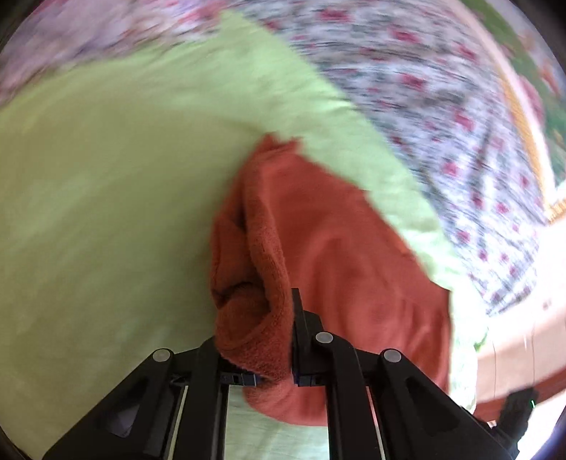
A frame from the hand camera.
- the spot at pixel x=202, y=377 distance from lens: 5.6 cm.
- the spot at pixel x=310, y=340 distance from lens: 8.2 cm.
- camera depth of the spot at pixel x=242, y=150: 25.2 cm.
- the spot at pixel x=427, y=315 camera depth: 32.0 cm.
- real distance the spot at pixel x=202, y=377 to the spot at pixel x=334, y=289: 18.2 cm.
